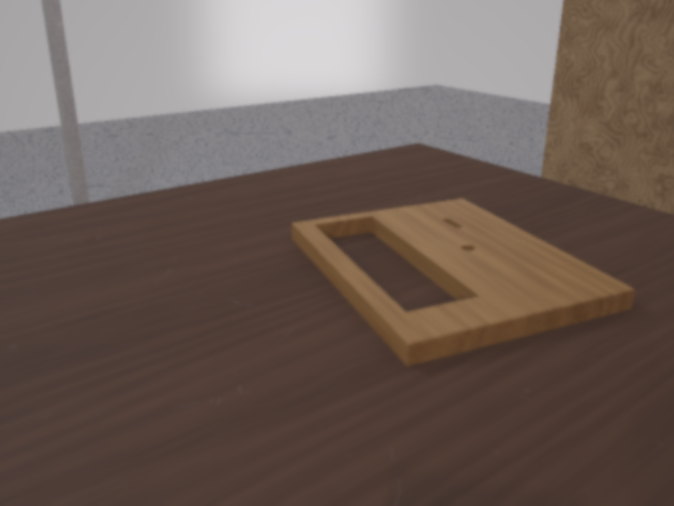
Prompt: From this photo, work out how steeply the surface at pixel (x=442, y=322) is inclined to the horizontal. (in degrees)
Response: 0

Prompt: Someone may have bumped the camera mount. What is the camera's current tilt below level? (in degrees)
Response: 24

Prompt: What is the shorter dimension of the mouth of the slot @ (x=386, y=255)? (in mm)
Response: 33

